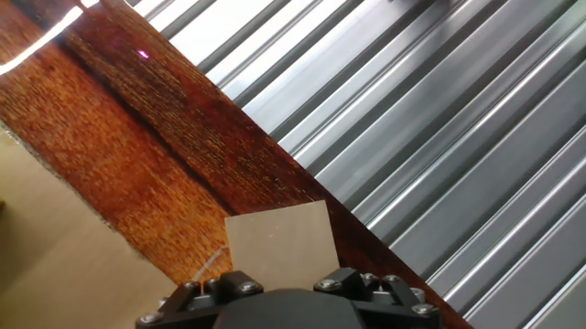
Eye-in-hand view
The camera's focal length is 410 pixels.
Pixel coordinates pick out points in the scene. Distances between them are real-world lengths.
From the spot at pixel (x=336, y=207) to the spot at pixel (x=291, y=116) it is 8.1 cm.
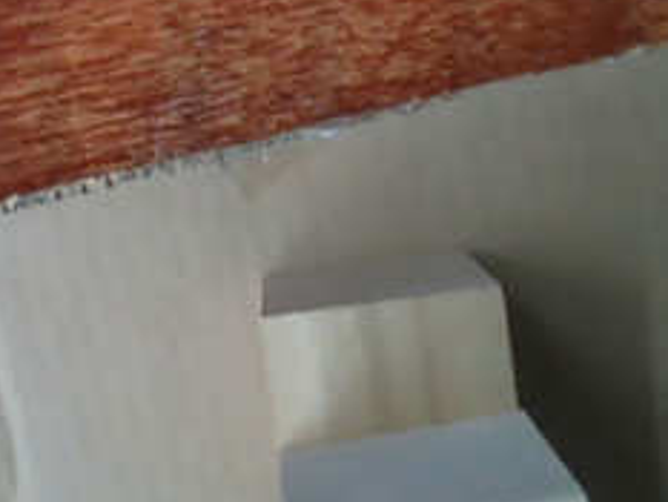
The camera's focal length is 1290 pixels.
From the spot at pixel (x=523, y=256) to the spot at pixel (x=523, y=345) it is 2.6 cm.
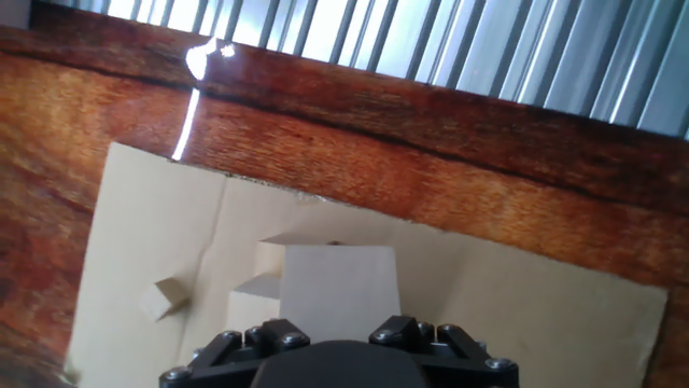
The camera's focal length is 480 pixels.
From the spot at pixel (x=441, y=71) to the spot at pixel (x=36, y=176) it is 48.7 cm.
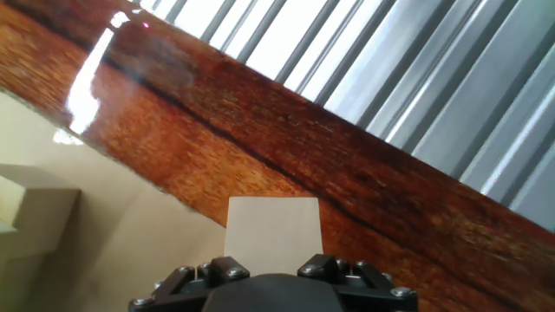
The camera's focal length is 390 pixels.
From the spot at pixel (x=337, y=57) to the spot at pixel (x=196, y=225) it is 18.6 cm.
